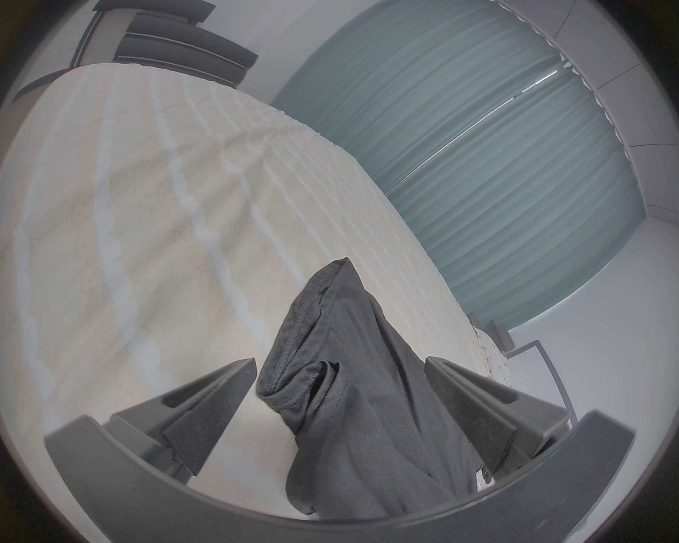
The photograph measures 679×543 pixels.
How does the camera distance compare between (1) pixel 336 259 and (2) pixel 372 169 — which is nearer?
(1) pixel 336 259

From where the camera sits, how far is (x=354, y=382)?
15.7cm

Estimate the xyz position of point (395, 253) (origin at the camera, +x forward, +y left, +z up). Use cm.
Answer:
(52.4, -16.6, 5.2)

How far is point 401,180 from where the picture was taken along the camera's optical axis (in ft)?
4.39

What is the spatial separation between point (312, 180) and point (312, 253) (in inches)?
8.73

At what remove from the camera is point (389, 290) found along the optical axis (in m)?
0.35

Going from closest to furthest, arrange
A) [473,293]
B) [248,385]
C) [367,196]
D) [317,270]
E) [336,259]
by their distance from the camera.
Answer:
[248,385] < [317,270] < [336,259] < [367,196] < [473,293]

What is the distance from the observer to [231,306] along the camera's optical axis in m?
0.12

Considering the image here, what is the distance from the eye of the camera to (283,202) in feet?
0.80

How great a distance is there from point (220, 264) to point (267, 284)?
4.4cm

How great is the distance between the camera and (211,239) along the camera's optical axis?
0.14 metres

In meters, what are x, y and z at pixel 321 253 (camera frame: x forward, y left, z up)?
(0.248, 0.023, 0.025)

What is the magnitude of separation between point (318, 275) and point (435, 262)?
149.5cm

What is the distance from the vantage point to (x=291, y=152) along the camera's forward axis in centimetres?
37.1

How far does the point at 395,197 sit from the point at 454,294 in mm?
995

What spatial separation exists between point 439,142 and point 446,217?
0.59 meters

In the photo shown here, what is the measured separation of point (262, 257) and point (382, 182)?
4.919ft

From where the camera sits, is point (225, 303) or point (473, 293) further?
point (473, 293)

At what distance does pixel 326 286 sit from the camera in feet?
0.69

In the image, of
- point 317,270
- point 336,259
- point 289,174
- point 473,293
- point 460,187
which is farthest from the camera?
point 473,293

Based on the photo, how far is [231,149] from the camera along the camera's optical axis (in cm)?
21.0

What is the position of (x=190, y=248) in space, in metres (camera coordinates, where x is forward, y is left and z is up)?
(0.117, 0.114, 0.018)
